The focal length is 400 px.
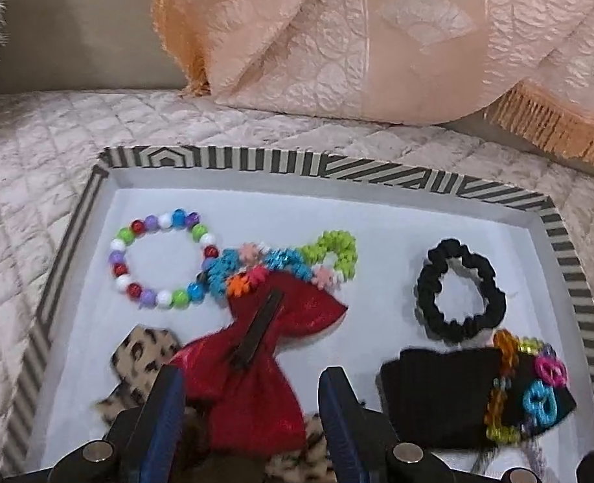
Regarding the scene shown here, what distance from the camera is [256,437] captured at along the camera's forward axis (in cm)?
14.9

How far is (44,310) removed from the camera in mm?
172

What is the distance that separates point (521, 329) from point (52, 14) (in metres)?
0.50

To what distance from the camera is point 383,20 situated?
0.945 feet

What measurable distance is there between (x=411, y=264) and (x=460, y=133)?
0.18 meters

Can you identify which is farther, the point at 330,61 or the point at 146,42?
the point at 146,42

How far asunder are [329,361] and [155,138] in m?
0.22

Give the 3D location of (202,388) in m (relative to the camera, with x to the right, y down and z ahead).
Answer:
(-0.039, 0.062, 0.157)

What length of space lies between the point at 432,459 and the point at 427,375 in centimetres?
12.0

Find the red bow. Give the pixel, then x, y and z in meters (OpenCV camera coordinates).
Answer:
(256, 372), at (-0.017, 0.057, 0.167)

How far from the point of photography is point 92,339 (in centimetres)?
19.7

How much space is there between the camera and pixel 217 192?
26.9cm

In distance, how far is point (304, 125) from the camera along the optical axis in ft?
1.11

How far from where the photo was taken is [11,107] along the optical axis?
0.34m

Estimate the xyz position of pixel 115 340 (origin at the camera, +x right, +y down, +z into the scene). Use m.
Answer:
(-0.099, 0.053, 0.199)

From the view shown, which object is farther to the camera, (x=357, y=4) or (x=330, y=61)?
(x=330, y=61)

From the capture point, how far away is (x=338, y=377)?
4.38 inches

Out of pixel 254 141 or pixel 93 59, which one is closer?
pixel 254 141
